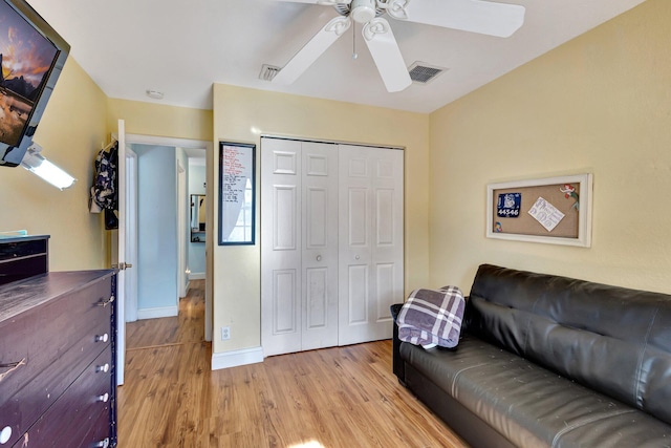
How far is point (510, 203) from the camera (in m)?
2.359
